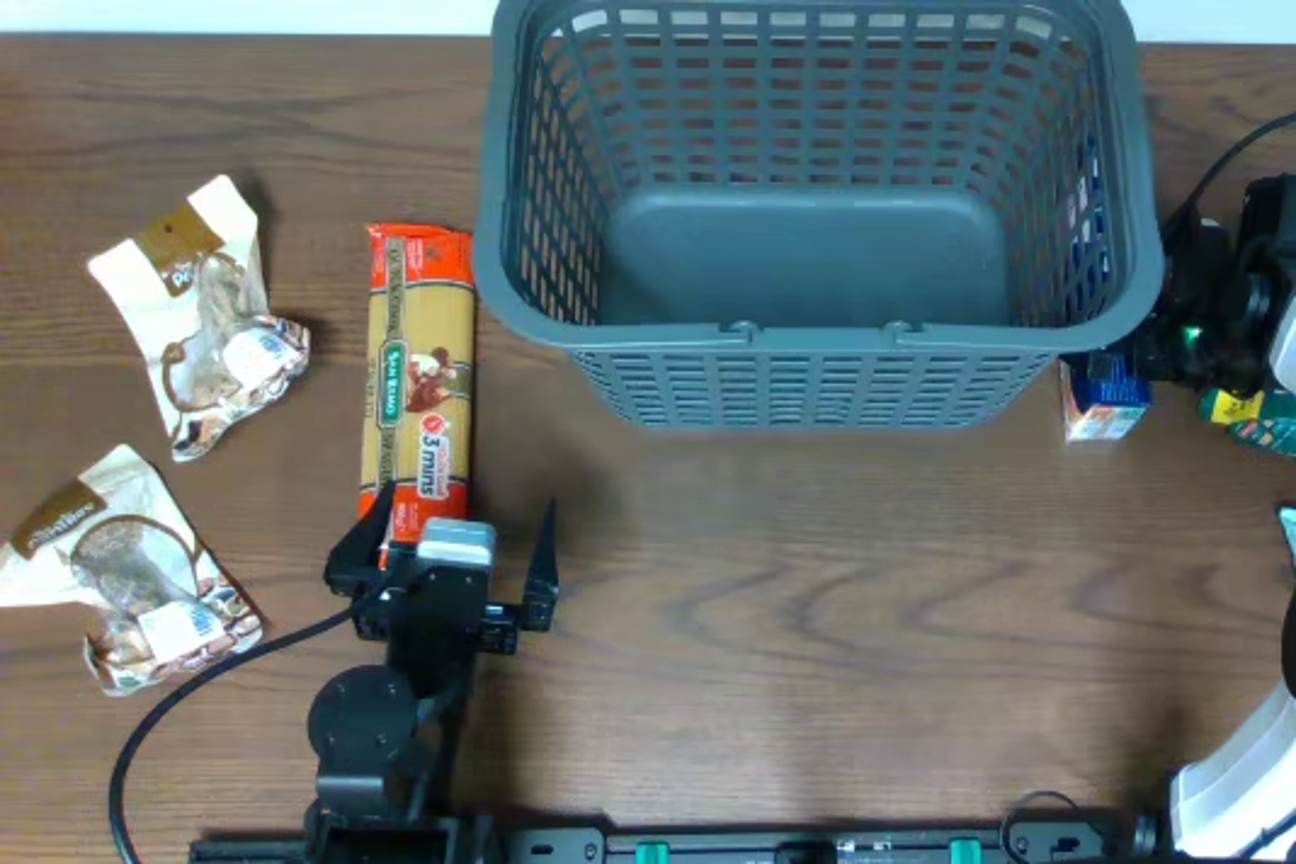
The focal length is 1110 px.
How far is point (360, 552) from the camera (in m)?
0.688
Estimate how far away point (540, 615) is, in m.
0.735
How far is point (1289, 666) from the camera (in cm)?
53.0
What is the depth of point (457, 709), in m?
0.676
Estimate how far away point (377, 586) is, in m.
0.681
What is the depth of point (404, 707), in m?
0.589
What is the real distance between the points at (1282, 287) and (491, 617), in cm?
52.0
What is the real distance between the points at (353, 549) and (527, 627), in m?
0.131
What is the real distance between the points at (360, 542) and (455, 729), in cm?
13.1
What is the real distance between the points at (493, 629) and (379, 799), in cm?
15.0
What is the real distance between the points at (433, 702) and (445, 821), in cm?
7.0
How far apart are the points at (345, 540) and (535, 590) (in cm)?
12.1
